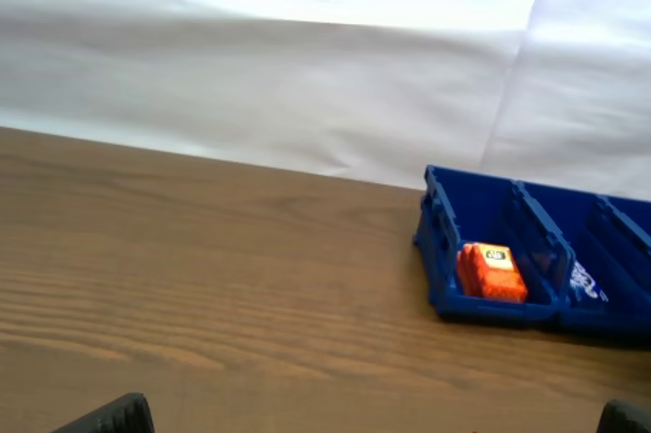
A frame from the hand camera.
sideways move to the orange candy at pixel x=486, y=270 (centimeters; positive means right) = 8.5
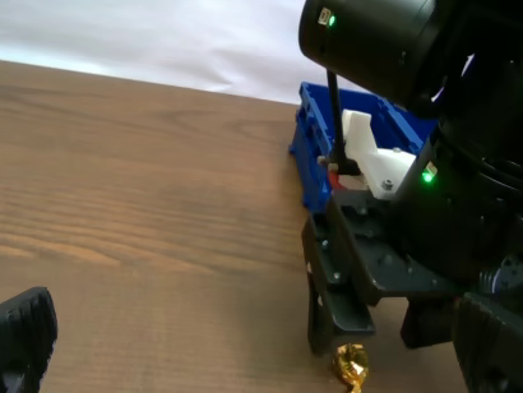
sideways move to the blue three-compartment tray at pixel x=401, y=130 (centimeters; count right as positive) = 13.6
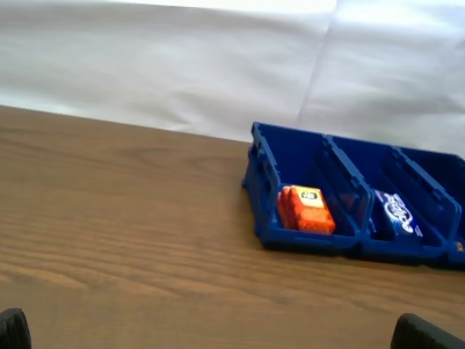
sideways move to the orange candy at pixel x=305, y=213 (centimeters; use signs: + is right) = 8.8
